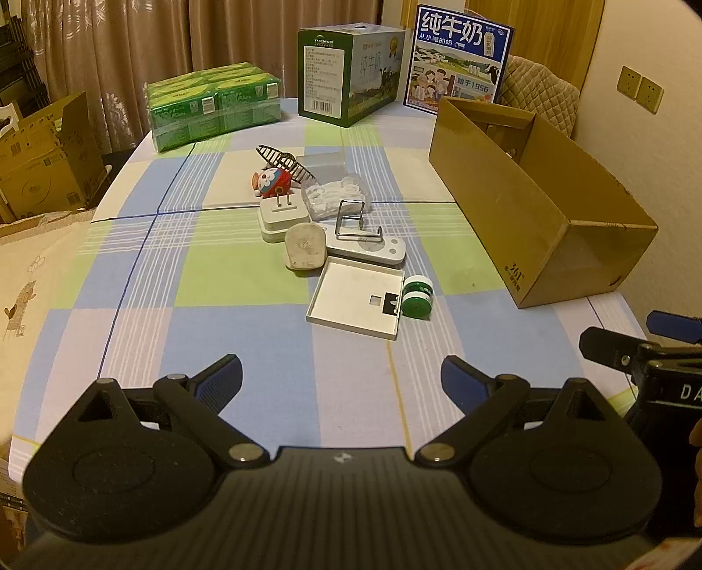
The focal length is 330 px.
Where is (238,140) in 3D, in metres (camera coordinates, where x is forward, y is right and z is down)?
(0.553, -0.197, -0.259)

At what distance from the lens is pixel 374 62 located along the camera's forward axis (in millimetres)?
571

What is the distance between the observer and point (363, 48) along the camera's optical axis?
511mm

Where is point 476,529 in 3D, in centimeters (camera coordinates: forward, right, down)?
(3.8, 2.2, 4.1)

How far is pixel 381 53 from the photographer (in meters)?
0.58

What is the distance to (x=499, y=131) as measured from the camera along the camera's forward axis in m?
0.50

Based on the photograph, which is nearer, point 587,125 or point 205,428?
point 205,428

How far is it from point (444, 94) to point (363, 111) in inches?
8.28

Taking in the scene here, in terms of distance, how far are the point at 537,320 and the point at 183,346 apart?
14.93 inches

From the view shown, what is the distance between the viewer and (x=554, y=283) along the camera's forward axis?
310 mm

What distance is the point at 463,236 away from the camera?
0.42 m

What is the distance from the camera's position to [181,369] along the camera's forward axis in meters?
0.27

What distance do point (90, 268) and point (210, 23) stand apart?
1316mm

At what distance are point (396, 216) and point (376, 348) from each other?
20.5 centimetres

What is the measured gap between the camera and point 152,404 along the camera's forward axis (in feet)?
0.27

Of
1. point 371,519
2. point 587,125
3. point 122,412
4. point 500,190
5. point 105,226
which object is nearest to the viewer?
point 371,519

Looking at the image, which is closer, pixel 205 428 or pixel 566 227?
pixel 205 428

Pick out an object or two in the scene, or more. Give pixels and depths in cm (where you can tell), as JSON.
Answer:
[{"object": "red toy", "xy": [272, 182], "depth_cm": 40.7}, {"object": "clear bag", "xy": [336, 200]}, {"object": "white square lid", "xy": [358, 301], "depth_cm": 33.3}, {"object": "green wrapped pack", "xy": [213, 105], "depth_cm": 51.1}, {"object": "green milk carton", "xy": [349, 75], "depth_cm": 52.4}, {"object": "green jar", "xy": [417, 297], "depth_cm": 30.6}]
